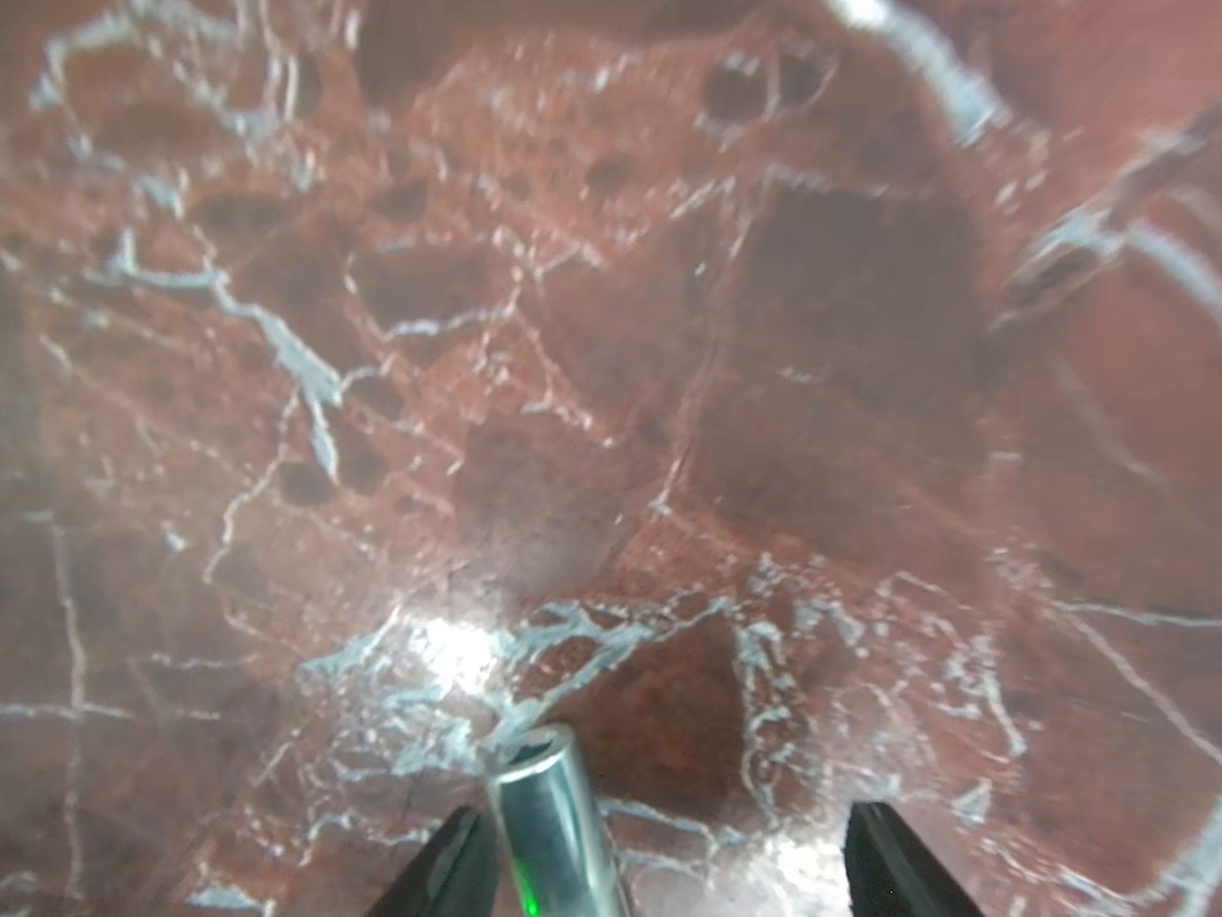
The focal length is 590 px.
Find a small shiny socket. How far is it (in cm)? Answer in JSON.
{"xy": [551, 827], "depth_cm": 11.0}
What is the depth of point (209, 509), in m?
0.112
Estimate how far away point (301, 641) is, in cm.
11.4
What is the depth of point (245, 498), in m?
0.113
